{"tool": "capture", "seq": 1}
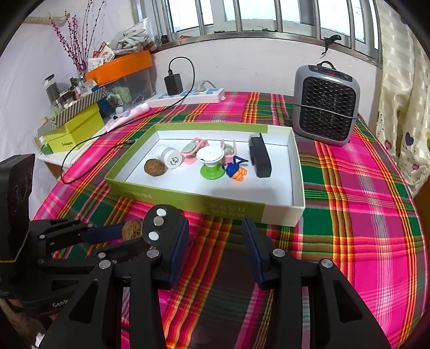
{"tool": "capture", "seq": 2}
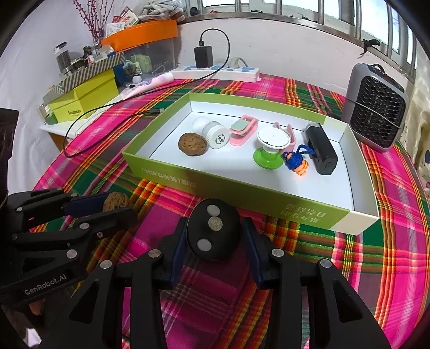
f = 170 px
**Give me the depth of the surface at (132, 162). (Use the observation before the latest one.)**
23.9 centimetres

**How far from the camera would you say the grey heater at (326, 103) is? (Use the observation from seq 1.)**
19.1 centimetres

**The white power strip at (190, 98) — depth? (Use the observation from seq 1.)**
42.5 centimetres

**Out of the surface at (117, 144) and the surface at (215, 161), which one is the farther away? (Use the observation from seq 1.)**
the surface at (117, 144)

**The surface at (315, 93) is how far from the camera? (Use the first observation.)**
19.2 centimetres

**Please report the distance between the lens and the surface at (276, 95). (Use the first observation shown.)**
43.5 centimetres

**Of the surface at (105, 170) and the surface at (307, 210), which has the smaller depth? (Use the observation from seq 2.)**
the surface at (307, 210)

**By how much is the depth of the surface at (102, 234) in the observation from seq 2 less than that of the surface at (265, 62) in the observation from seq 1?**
34.8 centimetres

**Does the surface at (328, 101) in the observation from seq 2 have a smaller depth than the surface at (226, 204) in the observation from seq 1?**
no

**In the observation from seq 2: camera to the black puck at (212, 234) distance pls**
10.8 centimetres

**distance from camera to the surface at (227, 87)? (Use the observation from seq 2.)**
32.2 centimetres

